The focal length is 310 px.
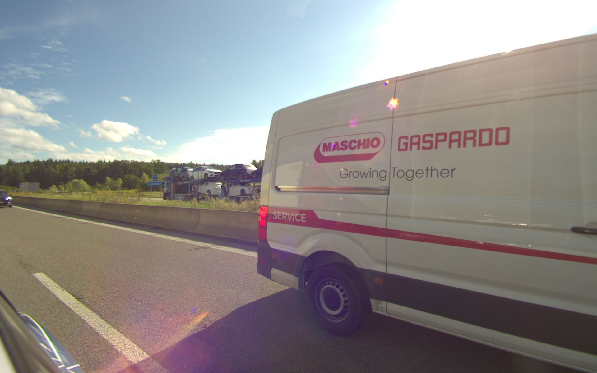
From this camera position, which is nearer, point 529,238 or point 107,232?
point 529,238

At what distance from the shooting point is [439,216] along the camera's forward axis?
2.52 metres

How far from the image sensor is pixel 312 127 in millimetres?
3472

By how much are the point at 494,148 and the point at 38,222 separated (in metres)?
20.6

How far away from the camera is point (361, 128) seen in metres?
3.08

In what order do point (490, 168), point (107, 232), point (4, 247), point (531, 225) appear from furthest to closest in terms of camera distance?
point (107, 232)
point (4, 247)
point (490, 168)
point (531, 225)

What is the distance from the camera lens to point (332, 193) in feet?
10.6

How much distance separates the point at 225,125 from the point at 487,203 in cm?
357

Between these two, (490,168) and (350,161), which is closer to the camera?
(490,168)

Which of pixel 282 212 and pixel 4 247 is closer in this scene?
pixel 282 212

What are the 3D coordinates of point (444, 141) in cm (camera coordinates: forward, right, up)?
(257, 125, 35)

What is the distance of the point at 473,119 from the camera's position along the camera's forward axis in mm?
2442

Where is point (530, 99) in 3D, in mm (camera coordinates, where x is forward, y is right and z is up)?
(2216, 1691, 597)

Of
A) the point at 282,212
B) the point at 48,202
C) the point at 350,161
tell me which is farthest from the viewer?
the point at 48,202

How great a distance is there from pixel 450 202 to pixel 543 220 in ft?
1.93

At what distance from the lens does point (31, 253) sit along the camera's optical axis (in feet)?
25.6

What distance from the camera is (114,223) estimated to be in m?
14.9

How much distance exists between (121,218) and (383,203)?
16.0 metres

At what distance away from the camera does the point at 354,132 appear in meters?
3.13

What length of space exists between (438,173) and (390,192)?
43 cm

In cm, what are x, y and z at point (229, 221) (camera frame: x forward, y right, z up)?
(996, -207, -112)

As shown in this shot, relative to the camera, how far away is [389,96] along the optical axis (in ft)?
9.62

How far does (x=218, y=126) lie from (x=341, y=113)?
88.5 inches
